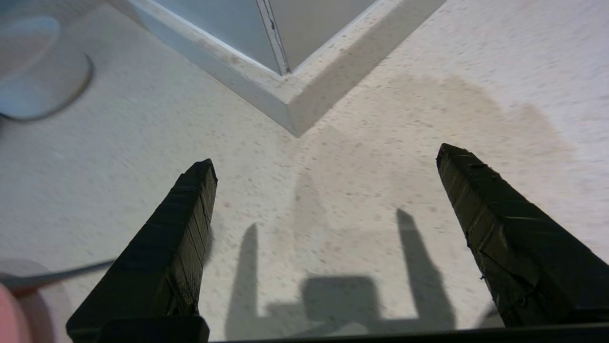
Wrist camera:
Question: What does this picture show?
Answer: A gripper with two dark, ridged fingers is held over a pale speckled surface, with the corner of a pale raised edge at the top and a blurry whitish round object at the upper left.

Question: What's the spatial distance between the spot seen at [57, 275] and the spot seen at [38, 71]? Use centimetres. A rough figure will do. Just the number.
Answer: 22

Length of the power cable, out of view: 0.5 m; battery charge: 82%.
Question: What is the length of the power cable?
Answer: 0.5 m

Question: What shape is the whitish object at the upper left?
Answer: Round

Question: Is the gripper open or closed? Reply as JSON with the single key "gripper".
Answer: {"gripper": "open"}

